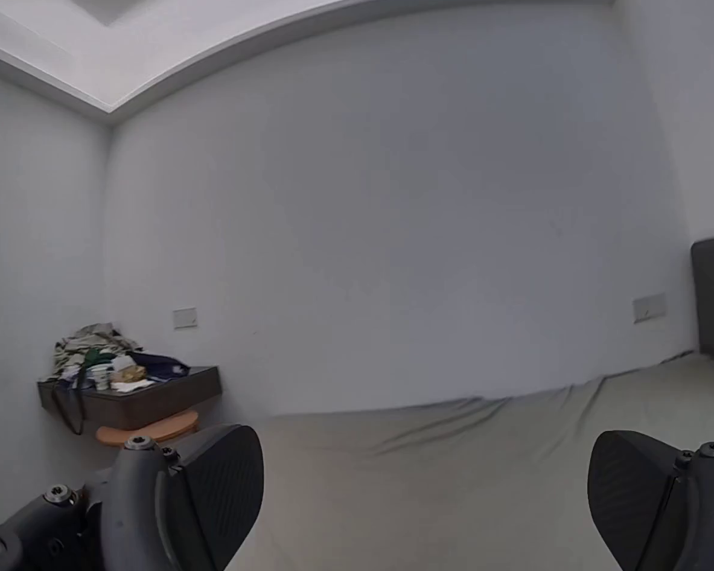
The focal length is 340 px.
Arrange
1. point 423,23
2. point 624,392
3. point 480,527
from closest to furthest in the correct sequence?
point 480,527, point 624,392, point 423,23

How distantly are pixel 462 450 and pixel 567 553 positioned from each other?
20.14 inches

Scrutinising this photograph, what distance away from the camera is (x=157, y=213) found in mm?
1746

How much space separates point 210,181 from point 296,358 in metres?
0.977

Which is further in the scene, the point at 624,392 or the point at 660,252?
the point at 660,252

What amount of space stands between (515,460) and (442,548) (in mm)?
364

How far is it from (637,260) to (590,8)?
136.7 centimetres

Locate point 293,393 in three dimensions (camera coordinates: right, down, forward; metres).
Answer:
(-0.297, 0.484, 1.504)

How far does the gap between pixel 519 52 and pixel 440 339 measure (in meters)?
1.365

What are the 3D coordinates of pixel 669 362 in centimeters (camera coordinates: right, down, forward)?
(129.5, 35.8, 101.4)

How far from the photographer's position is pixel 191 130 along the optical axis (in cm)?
169.5

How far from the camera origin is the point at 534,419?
96.7 cm

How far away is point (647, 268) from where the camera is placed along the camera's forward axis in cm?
107.1

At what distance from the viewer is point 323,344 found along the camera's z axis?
146.2 centimetres

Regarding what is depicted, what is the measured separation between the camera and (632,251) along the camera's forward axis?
1.093 meters

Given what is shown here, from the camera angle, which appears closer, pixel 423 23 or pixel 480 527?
pixel 480 527

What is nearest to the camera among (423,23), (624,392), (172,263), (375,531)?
(375,531)

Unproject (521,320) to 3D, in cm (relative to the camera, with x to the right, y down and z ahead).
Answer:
(64.0, 14.3, 123.5)

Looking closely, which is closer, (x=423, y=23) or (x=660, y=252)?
(x=660, y=252)

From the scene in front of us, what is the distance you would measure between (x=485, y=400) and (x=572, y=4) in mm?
2010

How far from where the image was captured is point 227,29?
5.032 ft

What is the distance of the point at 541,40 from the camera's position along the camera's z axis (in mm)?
1180

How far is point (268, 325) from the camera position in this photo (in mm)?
1536
